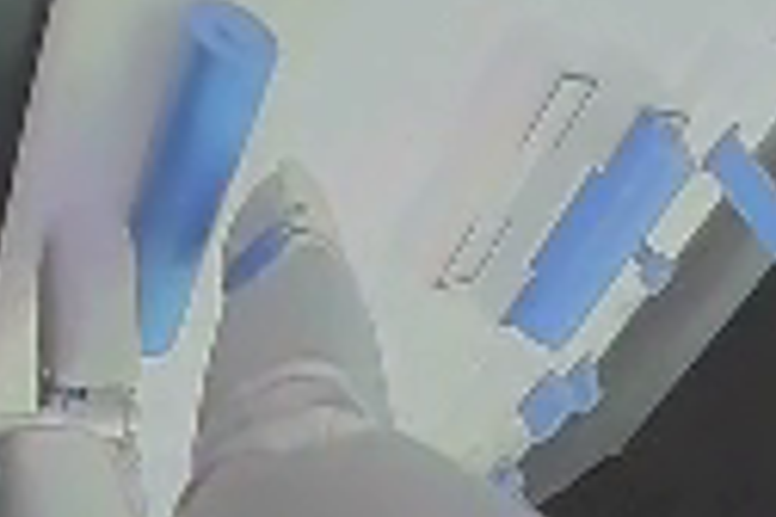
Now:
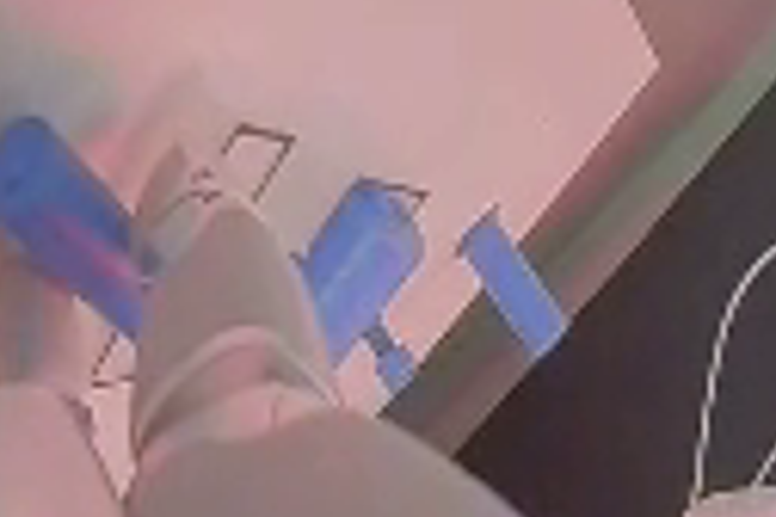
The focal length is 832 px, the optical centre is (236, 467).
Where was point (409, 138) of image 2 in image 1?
[673, 69]
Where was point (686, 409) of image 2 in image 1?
out of view
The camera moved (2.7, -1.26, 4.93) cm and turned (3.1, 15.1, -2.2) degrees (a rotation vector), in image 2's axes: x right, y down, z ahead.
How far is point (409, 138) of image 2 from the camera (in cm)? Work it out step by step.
In image 1: (673, 69)
Lens distortion: too large to triangulate
Estimated depth: about 20.9 cm
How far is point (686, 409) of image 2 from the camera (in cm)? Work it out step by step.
In image 1: out of view, so can't triangulate
Estimated depth: about 73.7 cm
